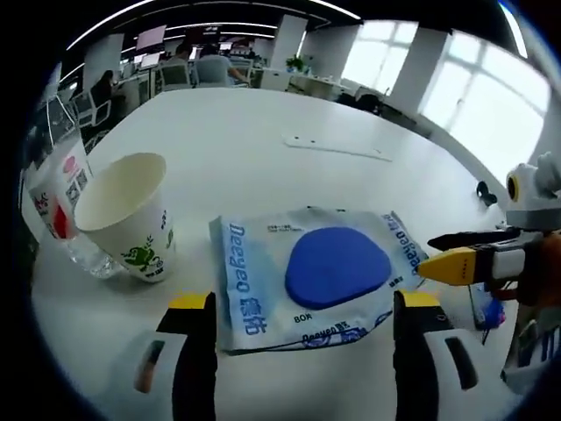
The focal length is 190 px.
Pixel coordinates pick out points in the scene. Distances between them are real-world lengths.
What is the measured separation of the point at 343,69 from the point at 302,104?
13.802ft

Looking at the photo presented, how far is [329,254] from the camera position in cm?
16.2

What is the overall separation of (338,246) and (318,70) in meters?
5.702

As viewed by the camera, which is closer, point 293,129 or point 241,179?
point 241,179

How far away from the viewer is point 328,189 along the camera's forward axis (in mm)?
254

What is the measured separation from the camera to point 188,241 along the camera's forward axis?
146 millimetres

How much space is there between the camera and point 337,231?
183 mm

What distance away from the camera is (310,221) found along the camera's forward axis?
7.29 inches

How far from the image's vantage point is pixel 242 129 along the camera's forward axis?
0.325 meters

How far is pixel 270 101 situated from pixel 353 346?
0.659 metres

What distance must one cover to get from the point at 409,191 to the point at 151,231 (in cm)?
40.5

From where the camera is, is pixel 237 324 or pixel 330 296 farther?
pixel 330 296

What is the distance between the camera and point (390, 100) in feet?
7.919

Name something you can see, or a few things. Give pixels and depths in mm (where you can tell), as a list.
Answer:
- plastic bottle (58, 197)
- white worktop (263, 149): 286 mm
- paper cup (124, 215)

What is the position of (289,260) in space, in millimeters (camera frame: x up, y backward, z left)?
(-37, -149, 8)

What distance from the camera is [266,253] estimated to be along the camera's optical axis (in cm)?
15.0

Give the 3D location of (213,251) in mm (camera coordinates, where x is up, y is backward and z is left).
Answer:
(-30, -148, 74)

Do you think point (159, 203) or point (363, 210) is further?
point (363, 210)
